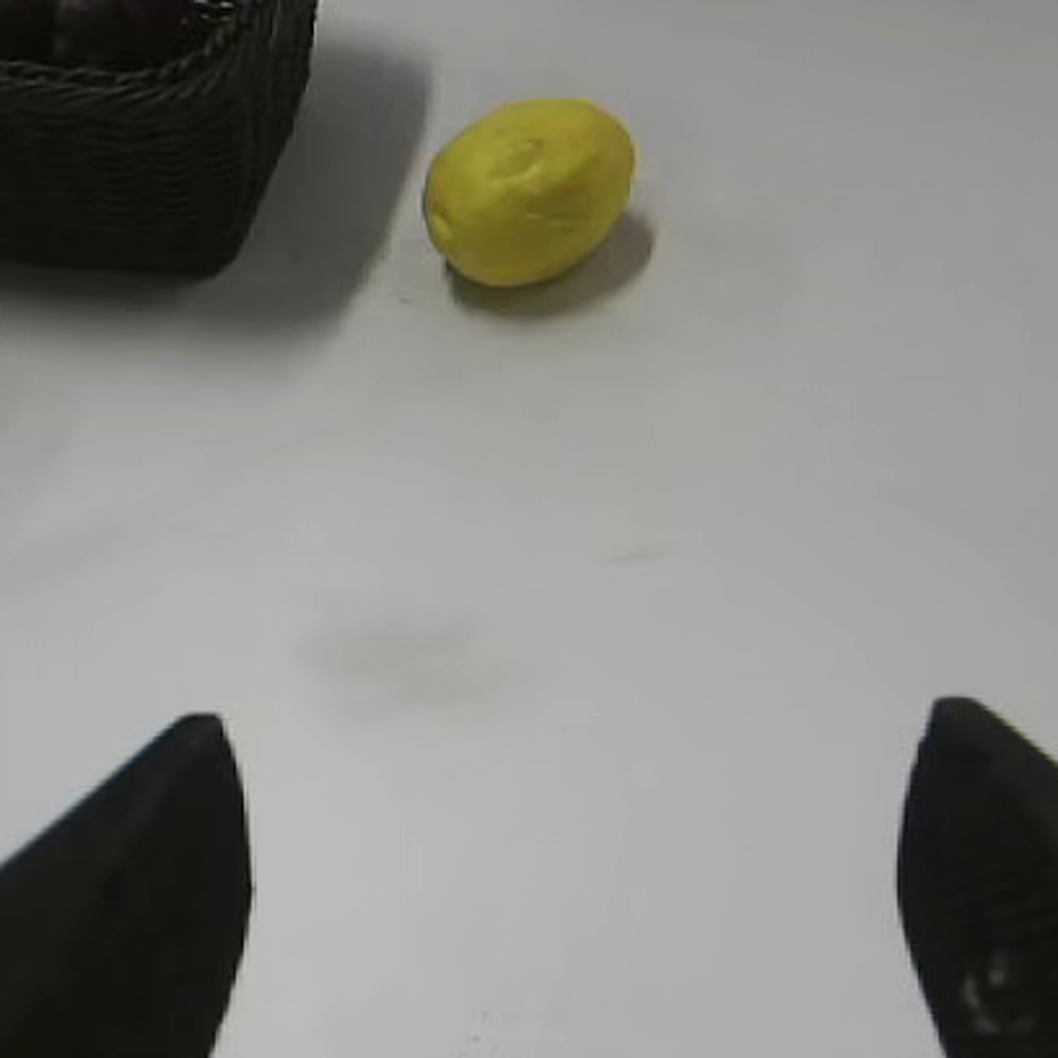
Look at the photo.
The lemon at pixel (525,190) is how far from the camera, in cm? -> Around 43.7 centimetres
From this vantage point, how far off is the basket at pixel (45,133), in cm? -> Around 39.9 centimetres
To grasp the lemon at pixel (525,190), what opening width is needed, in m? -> Around 0.075 metres
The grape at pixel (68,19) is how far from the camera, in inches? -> Around 19.2 inches
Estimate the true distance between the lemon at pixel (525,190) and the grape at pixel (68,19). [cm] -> Around 19.9 centimetres
